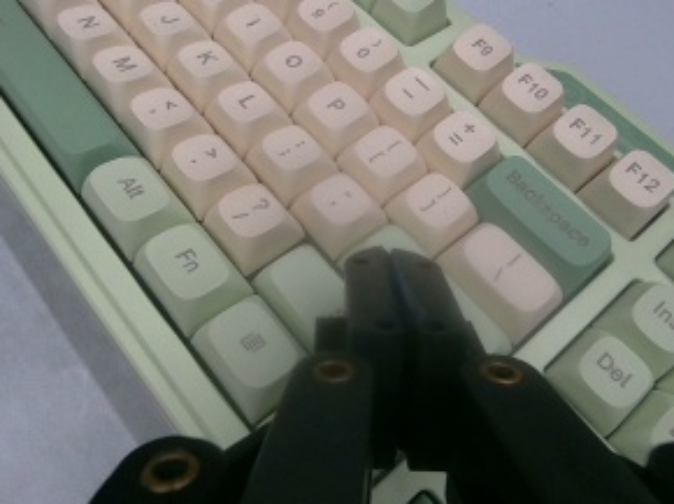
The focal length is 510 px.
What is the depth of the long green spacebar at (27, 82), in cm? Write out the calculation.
True size ≈ 1.7 cm
Endpoints: (7, 98), (61, 58)
Size in pixels = √((61 - 7)² + (98 - 58)²) = 67 px
Distance from the camera = focal length · true size / size in pixels = 510 · 1.7 / 67 = 12.9 cm
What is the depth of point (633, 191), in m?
0.13
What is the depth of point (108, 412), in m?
0.12
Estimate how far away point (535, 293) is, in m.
0.12
